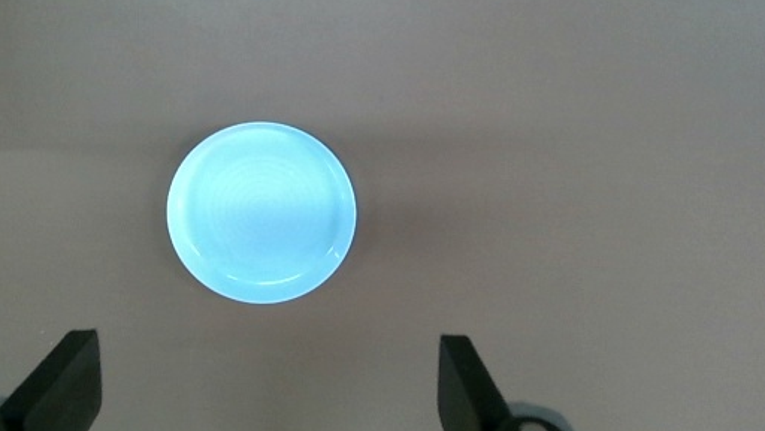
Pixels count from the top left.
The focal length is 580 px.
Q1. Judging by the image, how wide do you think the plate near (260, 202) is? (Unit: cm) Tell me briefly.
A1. To fit around the plate near (260, 202), the fingers should spread 18.7 cm.

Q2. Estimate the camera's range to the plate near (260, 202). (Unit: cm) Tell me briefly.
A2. The plate near (260, 202) has a depth from the camera of 58.3 cm.

